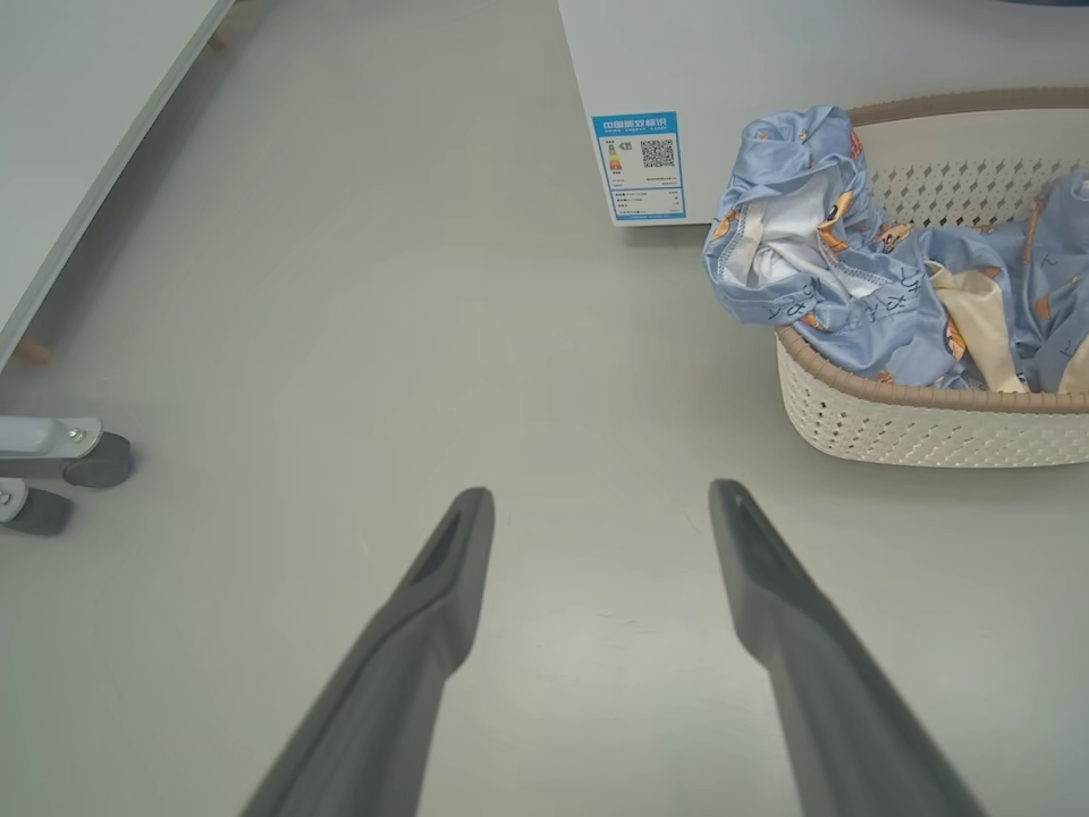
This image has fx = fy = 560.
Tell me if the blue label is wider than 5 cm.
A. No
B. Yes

B

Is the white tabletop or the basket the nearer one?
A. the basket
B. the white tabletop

A

